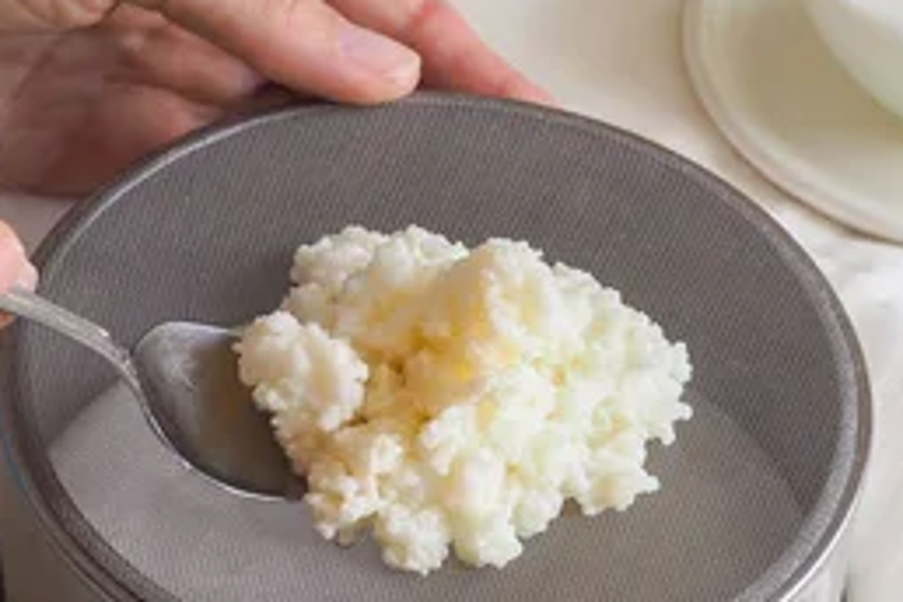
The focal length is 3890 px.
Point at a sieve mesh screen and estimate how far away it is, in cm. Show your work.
Pixel: (565, 572)
Endpoints: (5, 369), (859, 432)
Apparent size = sqrt((859 - 5)^2 + (432 - 369)^2) = 856 px
Real size ≈ 17.2 cm
Distance from the camera = focal length * real size / apparent size = 3890 * 17.2 / 856 = 78.2 cm
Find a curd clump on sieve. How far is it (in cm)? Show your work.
Pixel: (456, 393)
Endpoints: (243, 365), (684, 418)
Apparent size = sqrt((684 - 243)^2 + (418 - 365)^2) = 444 px
Real size ≈ 8.8 cm
Distance from the camera = focal length * real size / apparent size = 3890 * 8.8 / 444 = 77.1 cm
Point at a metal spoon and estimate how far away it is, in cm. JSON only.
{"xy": [152, 369], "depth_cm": 77.7}
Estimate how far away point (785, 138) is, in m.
0.906
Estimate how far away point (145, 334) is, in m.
0.793
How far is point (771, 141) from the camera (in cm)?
90.4
